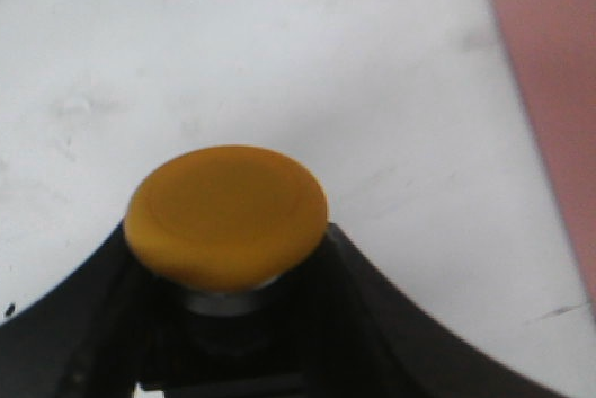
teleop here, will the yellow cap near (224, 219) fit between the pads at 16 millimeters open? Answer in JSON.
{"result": false}
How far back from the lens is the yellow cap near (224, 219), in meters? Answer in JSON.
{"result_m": 0.102}
